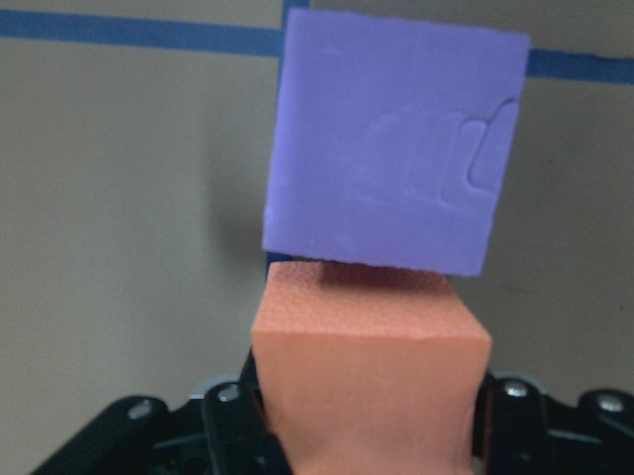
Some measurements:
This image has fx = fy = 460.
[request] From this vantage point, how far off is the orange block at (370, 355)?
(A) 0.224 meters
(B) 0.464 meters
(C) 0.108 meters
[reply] C
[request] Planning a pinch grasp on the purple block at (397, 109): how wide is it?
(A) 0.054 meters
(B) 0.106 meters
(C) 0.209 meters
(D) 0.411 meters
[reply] A
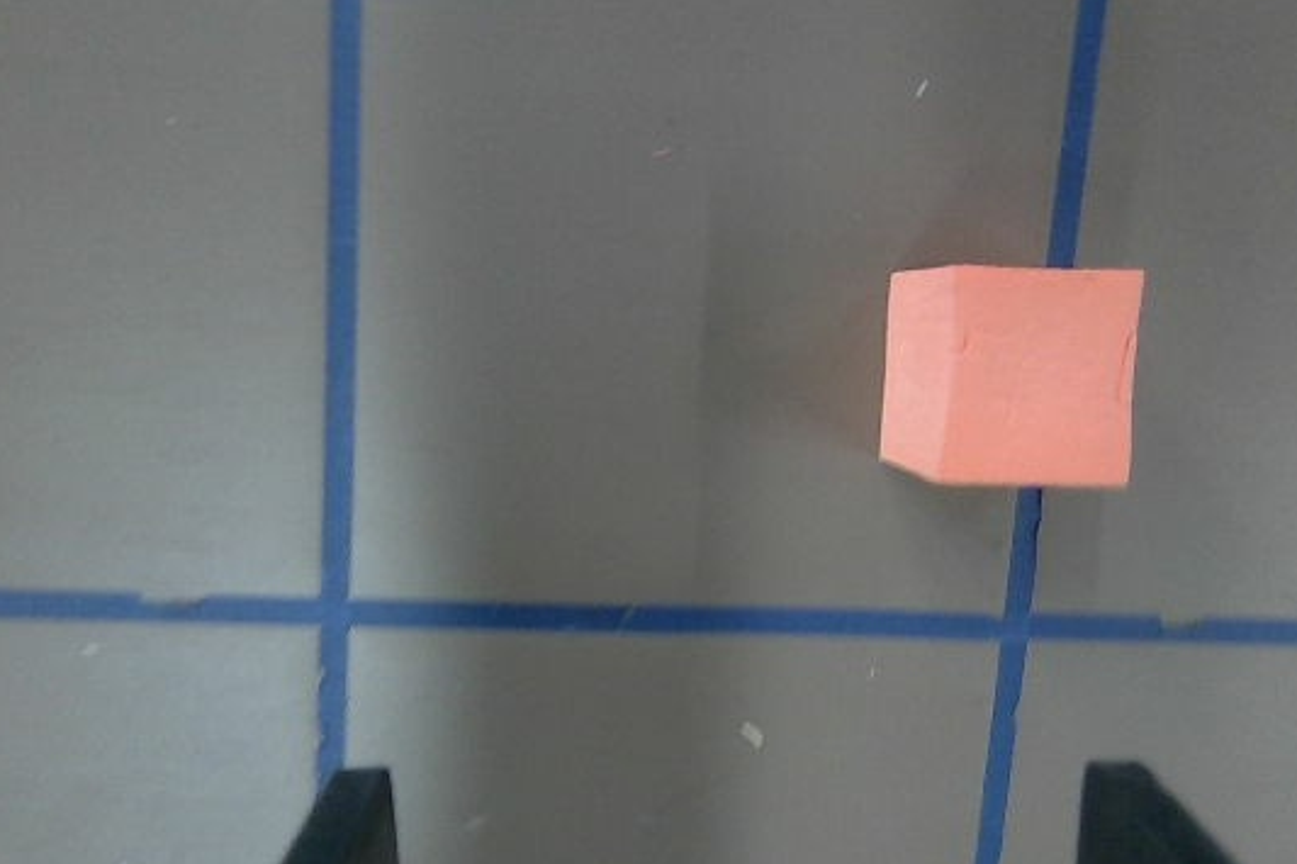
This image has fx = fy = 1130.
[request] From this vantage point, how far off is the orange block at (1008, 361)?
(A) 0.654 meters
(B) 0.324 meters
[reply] B
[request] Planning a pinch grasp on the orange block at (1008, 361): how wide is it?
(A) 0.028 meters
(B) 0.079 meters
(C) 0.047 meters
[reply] B
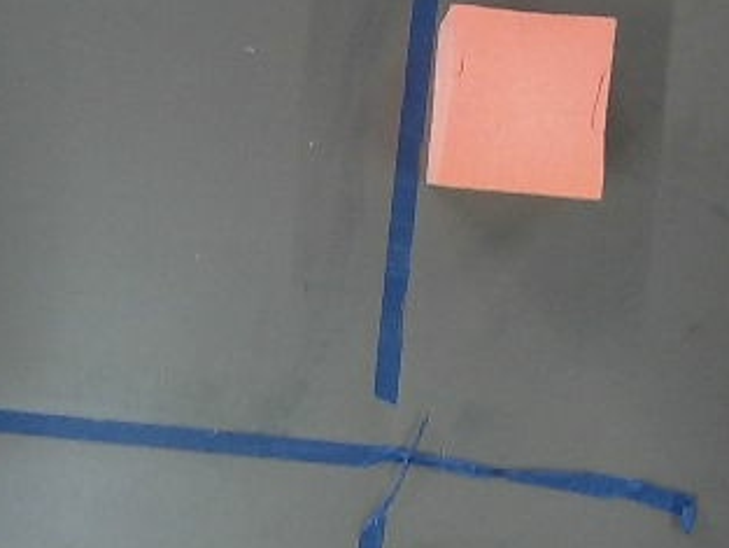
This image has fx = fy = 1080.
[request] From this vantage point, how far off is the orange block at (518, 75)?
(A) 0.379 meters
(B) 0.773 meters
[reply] A
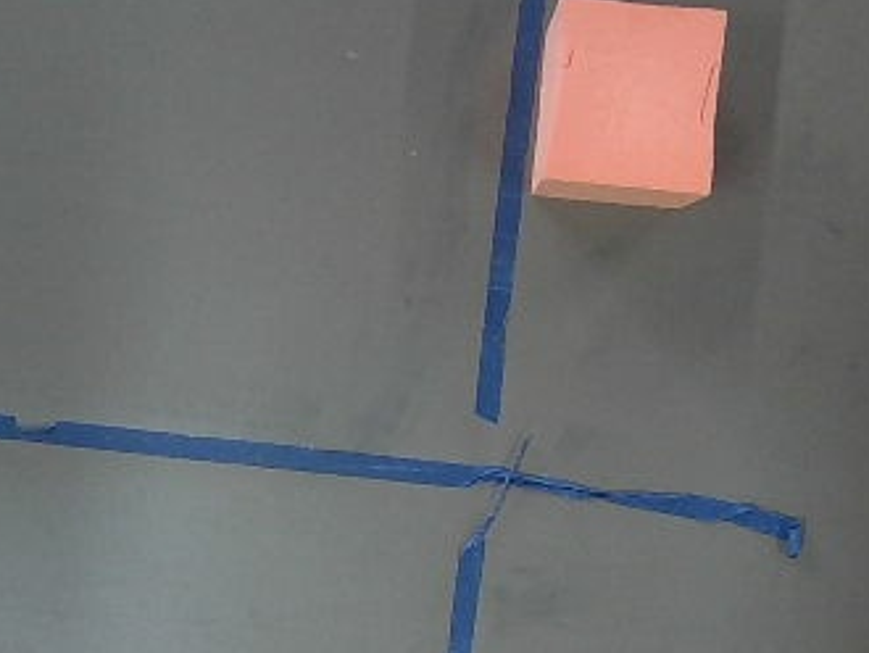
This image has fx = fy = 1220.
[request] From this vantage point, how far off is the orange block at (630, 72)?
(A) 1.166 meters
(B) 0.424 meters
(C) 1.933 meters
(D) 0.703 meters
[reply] B
